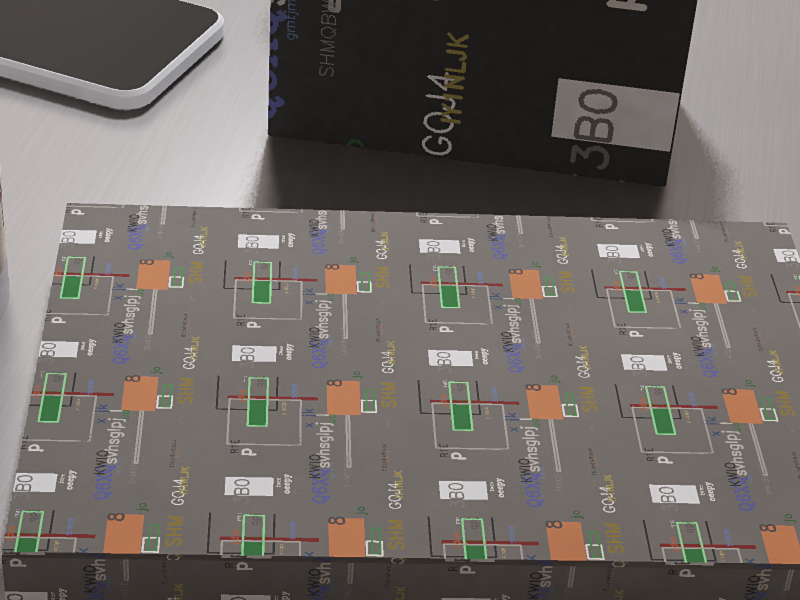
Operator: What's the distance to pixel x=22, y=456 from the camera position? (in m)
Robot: roughly 0.484 m
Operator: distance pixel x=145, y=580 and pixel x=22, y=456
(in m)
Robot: roughly 0.050 m
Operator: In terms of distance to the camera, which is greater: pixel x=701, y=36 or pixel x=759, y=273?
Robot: pixel x=701, y=36
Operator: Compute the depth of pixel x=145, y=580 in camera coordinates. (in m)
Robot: roughly 0.462 m
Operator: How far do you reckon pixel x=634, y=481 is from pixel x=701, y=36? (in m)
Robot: roughly 0.289 m
